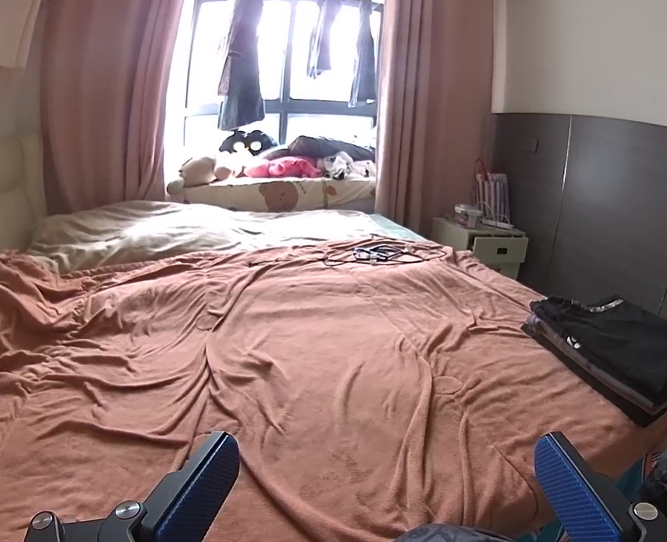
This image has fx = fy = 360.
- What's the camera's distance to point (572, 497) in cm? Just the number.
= 7.0
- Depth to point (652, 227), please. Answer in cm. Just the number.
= 102.0
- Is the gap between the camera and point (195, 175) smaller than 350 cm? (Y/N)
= Y
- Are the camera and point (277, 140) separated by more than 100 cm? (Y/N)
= Y
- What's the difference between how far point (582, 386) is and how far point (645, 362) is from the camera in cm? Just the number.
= 7.7
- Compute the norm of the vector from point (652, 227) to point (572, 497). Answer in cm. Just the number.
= 157.5
